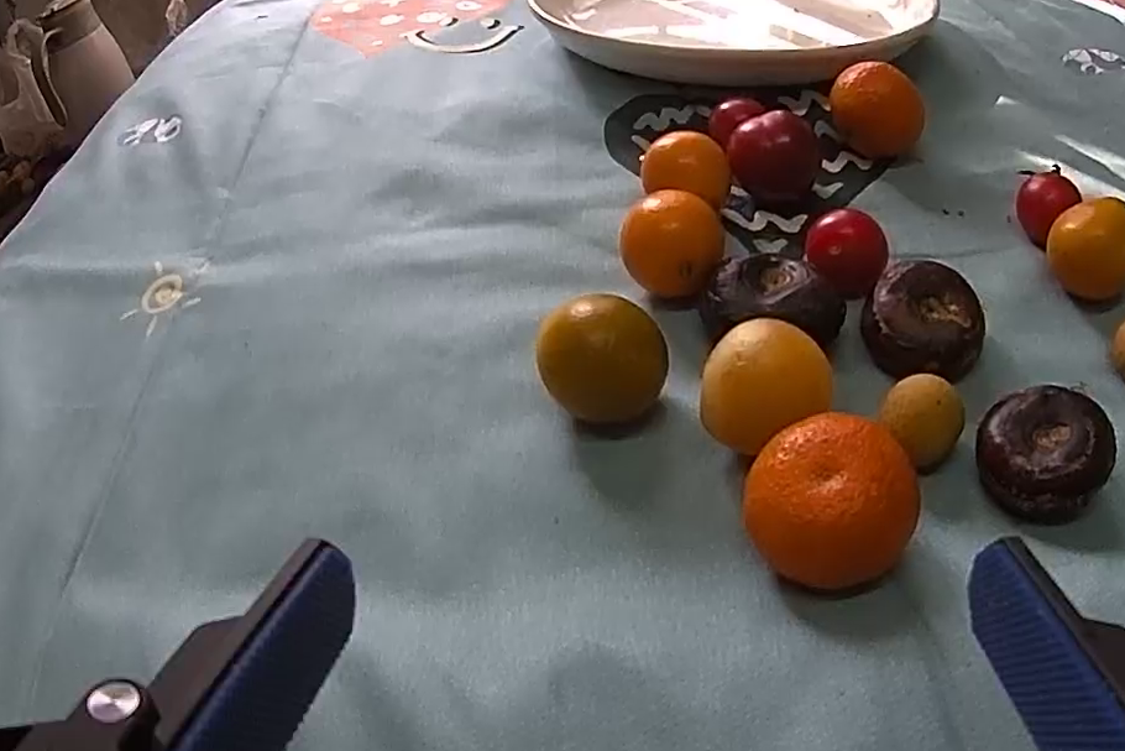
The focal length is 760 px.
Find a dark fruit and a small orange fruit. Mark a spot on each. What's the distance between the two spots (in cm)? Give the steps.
Dark fruit: pixel (1046, 448), depth ≈ 19.3 cm
Small orange fruit: pixel (833, 493), depth ≈ 17.3 cm
Gap in the image plane ≈ 6.8 cm
Depth gap = 19.3 − 17.3 = 2.0 cm
Total distance = √(gap in the image plane² + depth gap²) = √(6.8² + 2.0²) = 7.1 cm
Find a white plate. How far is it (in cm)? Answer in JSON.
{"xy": [683, 6], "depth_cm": 47.8}
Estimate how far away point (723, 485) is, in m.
0.213
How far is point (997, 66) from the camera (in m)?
0.416
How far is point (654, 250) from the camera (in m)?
0.257
